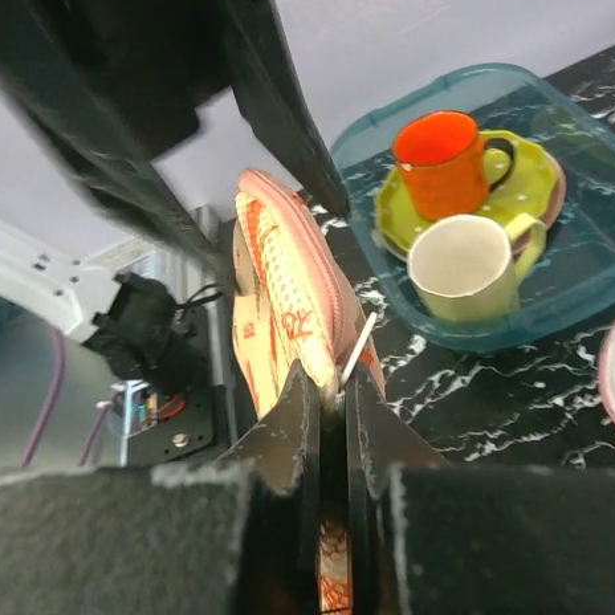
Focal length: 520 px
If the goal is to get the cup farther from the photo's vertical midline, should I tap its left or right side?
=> left
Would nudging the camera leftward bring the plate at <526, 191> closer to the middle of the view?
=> no
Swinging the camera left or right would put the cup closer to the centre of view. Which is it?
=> right
